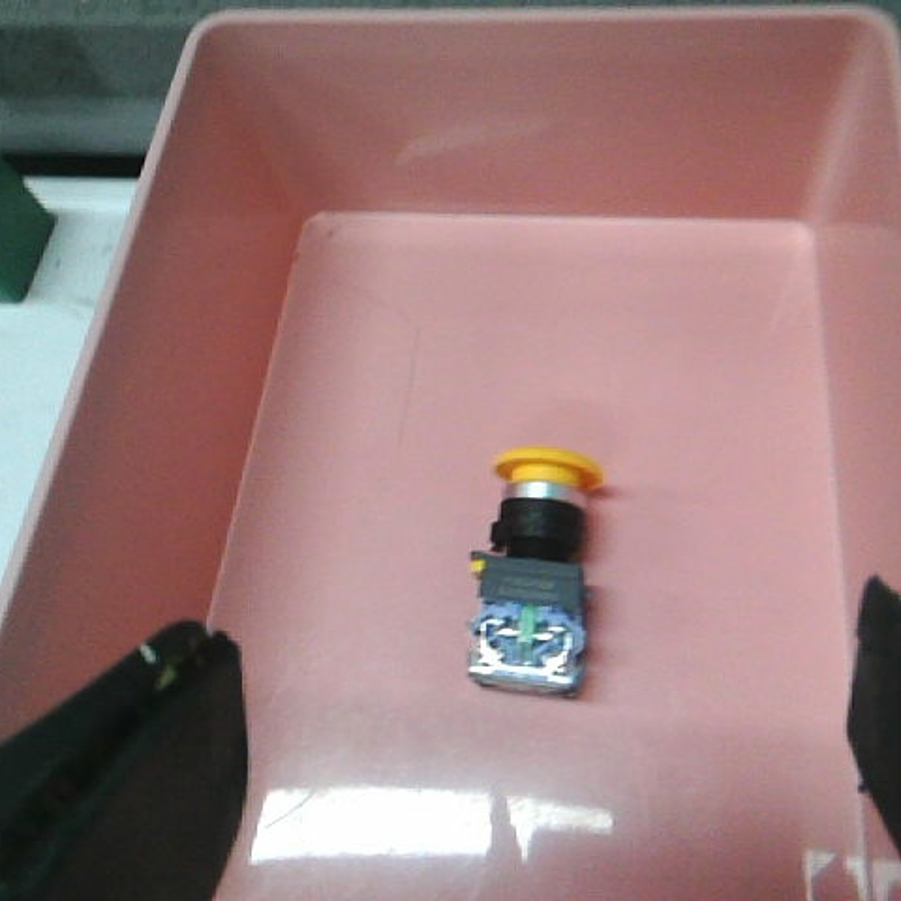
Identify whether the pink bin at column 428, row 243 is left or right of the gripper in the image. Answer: Easy: left.
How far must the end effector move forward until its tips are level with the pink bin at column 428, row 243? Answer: 298 millimetres along the approach axis.
